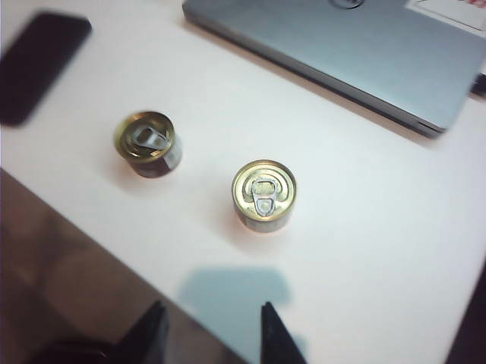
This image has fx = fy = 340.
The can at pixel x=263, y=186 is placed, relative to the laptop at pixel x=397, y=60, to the left in this shot.
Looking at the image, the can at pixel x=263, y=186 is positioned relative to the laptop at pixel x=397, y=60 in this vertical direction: down.
